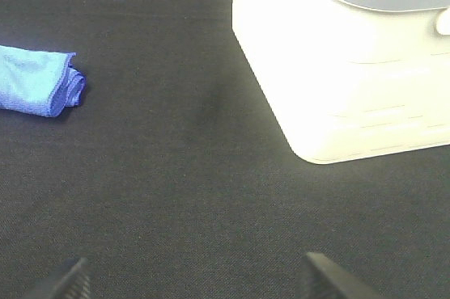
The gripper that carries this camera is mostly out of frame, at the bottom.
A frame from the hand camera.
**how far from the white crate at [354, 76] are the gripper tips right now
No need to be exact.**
About 28cm.

